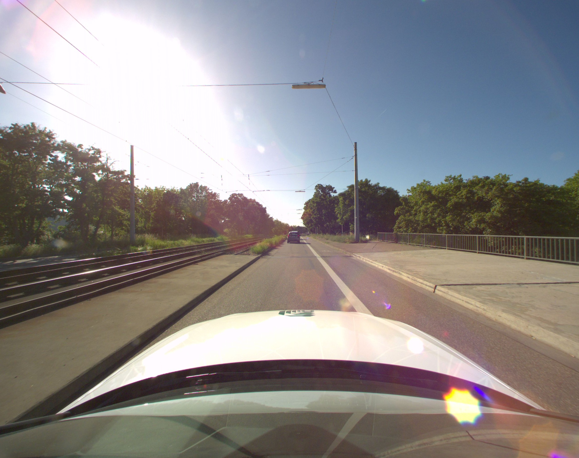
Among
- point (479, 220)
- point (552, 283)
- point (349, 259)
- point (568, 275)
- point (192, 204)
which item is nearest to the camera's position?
point (552, 283)

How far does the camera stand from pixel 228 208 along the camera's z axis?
6602cm

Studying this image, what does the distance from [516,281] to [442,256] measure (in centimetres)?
523

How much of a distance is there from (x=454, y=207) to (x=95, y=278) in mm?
20245

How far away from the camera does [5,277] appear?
6686mm

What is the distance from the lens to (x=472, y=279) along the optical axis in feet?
19.0

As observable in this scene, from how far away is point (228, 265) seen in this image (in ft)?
28.4

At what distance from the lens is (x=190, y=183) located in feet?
172

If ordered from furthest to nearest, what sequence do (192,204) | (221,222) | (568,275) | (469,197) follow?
(221,222)
(192,204)
(469,197)
(568,275)

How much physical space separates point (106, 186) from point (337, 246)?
20.9 m

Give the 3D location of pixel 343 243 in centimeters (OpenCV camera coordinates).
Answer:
(532, 166, 2310)

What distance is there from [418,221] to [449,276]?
51.9 ft

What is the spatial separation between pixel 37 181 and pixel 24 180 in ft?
11.7

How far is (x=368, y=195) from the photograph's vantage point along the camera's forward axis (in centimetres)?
3598

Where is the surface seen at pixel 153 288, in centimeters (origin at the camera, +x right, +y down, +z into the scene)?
(-339, 144, 525)

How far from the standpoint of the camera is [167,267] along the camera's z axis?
7494 mm

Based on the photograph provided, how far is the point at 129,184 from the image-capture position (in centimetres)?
1980

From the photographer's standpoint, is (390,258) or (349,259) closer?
(390,258)

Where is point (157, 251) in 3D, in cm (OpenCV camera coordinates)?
(-881, 155, 1400)

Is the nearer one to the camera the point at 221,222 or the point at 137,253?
the point at 137,253

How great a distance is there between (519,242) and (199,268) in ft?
56.6

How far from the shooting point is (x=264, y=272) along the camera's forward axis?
7868 millimetres

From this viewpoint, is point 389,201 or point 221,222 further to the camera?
point 221,222
